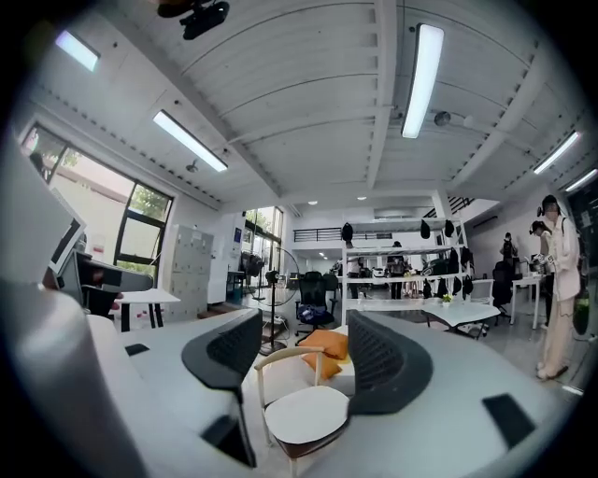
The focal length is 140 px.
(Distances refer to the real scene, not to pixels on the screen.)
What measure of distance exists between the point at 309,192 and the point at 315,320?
2.550m

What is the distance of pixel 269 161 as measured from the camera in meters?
2.360

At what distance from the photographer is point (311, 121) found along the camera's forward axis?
1.584 m

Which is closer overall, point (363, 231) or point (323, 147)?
point (323, 147)

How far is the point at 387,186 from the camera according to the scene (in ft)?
8.564

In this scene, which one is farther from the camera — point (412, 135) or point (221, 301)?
point (221, 301)

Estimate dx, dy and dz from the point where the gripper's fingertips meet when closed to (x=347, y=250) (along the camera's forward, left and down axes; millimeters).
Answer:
(1948, -689, 142)

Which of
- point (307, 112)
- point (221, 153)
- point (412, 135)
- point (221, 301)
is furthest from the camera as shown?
point (221, 301)

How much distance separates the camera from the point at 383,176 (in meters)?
2.558

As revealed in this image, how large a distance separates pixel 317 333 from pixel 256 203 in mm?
3135

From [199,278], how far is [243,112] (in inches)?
129.66

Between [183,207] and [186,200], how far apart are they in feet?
0.686

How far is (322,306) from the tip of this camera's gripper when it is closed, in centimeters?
253.2

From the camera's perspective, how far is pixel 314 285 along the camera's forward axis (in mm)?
2615

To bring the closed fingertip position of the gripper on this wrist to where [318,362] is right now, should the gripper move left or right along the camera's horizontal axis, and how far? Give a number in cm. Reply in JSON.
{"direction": "right", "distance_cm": 10.9}

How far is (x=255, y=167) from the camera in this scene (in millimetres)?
2318

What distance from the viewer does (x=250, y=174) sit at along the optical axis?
268.3cm

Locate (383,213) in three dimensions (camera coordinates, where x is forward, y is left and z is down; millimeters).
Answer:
(6865, -4362, -1298)

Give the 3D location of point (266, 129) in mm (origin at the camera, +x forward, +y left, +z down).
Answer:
(1689, 492, -1539)

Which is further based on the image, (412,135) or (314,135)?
(314,135)

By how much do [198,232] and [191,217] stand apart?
63.8 cm

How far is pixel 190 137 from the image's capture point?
1307 millimetres

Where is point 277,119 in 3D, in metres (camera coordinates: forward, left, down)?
(1.554, 0.326, -1.575)

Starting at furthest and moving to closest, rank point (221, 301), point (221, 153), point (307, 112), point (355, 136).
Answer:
point (221, 301) → point (221, 153) → point (355, 136) → point (307, 112)

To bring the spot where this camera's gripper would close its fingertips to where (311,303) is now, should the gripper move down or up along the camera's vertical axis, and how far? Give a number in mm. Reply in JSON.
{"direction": "down", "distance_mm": 1152}

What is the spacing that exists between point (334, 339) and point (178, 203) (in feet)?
13.373

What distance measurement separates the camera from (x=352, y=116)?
1.439 m
